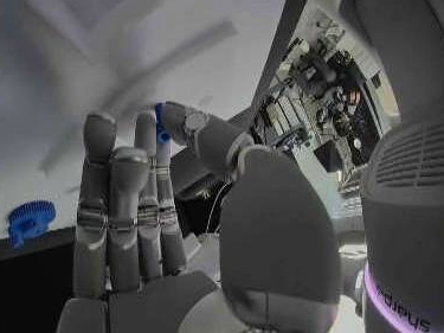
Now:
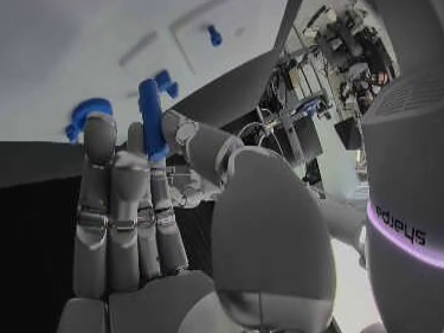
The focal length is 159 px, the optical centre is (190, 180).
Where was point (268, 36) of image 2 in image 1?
[245, 92]
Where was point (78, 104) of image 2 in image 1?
[16, 208]
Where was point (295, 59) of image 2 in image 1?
[272, 96]
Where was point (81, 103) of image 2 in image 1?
[20, 206]
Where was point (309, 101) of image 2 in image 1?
[288, 135]
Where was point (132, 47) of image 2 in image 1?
[53, 150]
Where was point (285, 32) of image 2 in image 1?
[268, 81]
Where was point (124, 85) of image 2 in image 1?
[63, 183]
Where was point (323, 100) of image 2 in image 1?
[302, 131]
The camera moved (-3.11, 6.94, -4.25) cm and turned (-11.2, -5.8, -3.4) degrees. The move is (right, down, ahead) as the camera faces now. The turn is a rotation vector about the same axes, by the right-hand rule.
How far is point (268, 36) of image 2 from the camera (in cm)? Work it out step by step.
Same point in image 1: (245, 92)
Lens distortion: too large to triangulate
Estimated depth ≈ 20.2 cm
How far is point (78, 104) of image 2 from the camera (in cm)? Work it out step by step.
Same point in image 1: (16, 208)
Lens distortion: too large to triangulate
Estimated depth ≈ 16.8 cm
